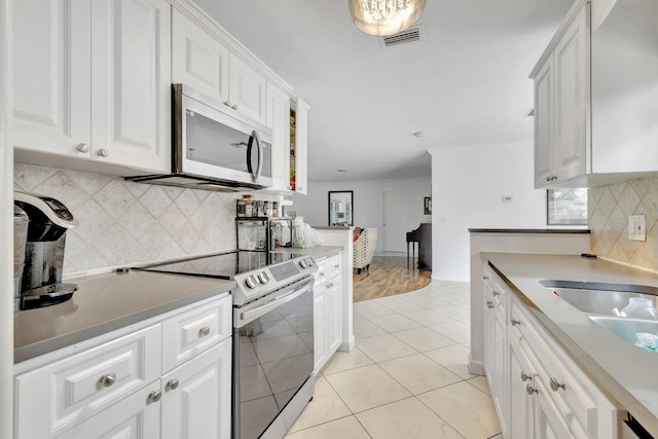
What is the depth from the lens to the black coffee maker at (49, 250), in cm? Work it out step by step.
Opposite edges: (45, 195), (46, 306)
Actual size across the view ≈ 34.8 cm
Size in the image = sqrt((46 - 45)^2 + (306 - 195)^2) = 111 px
Focal length ≈ 290 px
Distance from the camera = focal length * actual size / size in the image = 290 * 34.8 / 111 = 90.9 cm
